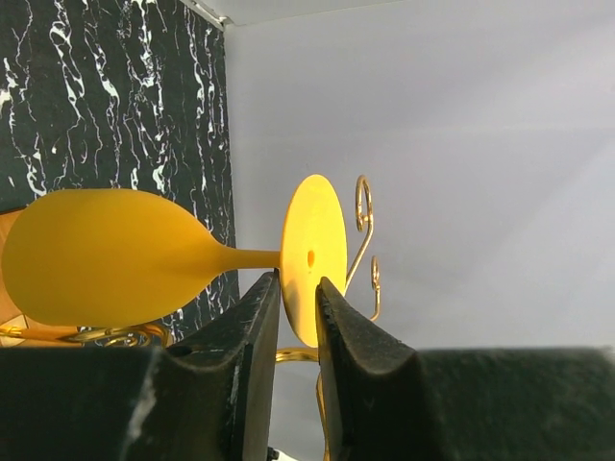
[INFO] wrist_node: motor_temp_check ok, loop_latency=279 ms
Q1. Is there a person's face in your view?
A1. No, there isn't.

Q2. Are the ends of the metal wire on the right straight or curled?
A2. Curled

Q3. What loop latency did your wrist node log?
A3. 279 ms

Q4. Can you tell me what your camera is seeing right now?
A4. My black gripper fingers are near a smooth yellow utensil-like object and a yellow rounded disc, beside curled gold-coloured metal wire, with a dark white-veined surface and a plain pale surface behind.

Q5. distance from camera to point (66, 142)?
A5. 41.2 cm

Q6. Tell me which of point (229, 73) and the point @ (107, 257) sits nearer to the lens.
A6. the point @ (107, 257)

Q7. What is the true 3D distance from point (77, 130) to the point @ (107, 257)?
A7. 32.2 cm

